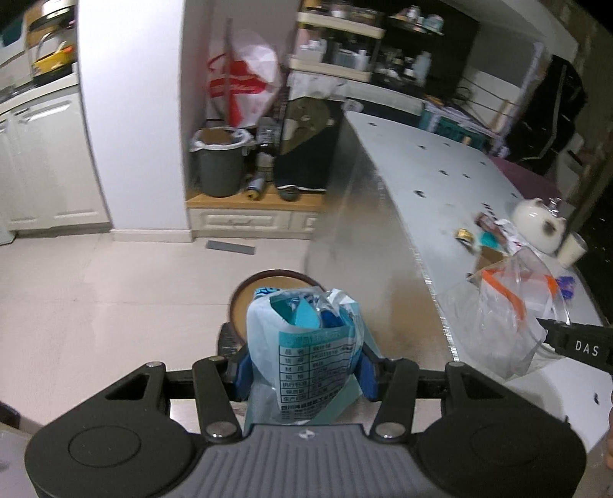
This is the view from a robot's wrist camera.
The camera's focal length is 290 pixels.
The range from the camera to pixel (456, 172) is 779mm.
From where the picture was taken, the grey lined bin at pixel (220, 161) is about 1097mm away.
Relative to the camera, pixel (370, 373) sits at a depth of 112mm.
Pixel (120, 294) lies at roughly 1118mm from the camera.
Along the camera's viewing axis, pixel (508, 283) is 172mm out.
